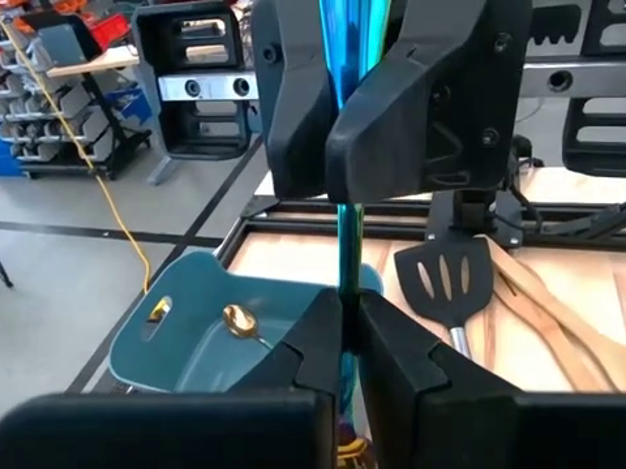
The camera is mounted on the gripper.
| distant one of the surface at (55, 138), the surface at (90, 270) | surface at (55, 138) |
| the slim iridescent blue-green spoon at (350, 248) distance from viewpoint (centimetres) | 9.8 |
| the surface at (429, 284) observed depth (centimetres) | 55.0 |
